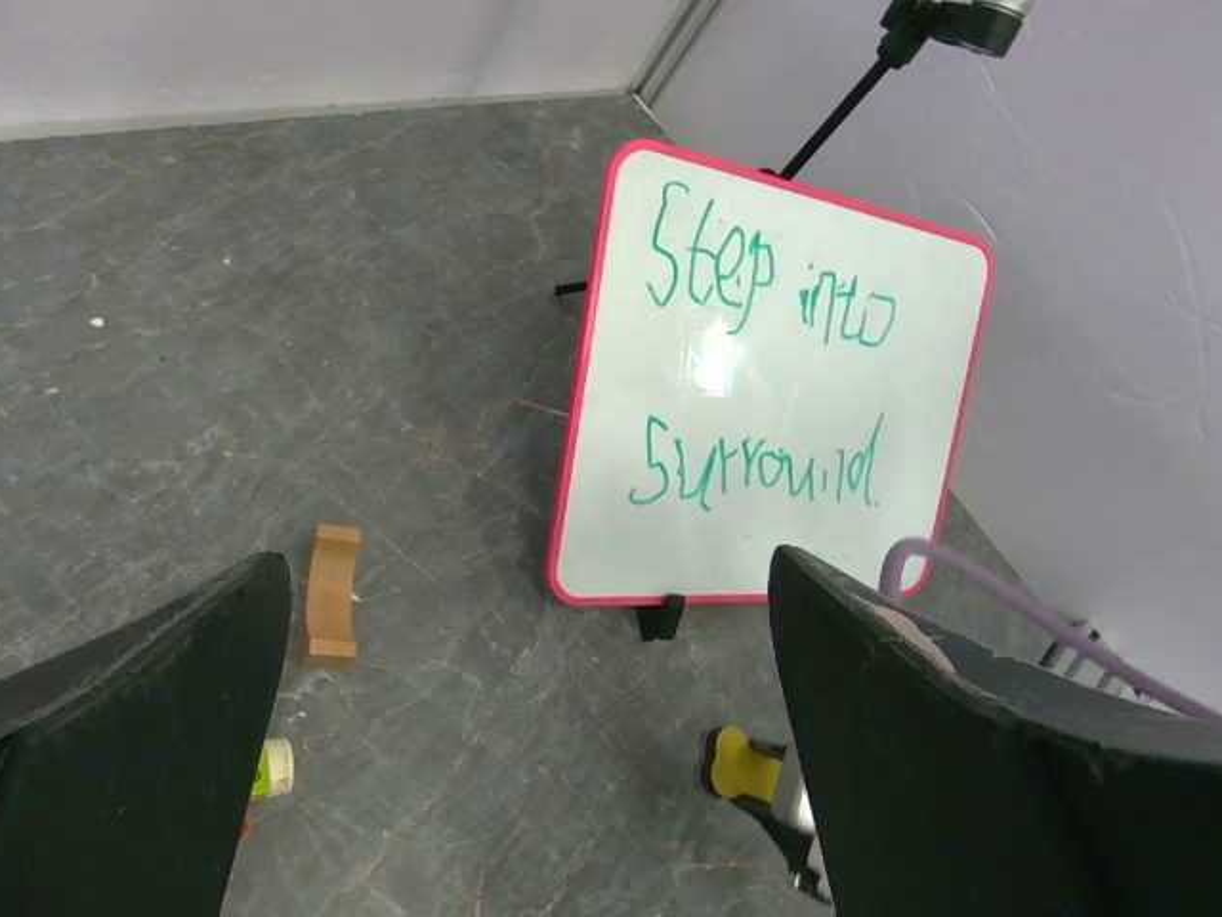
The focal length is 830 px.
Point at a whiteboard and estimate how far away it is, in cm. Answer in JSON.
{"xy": [783, 304], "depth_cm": 53.9}
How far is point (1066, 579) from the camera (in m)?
0.793
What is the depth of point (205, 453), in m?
0.479
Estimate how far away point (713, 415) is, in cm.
53.0
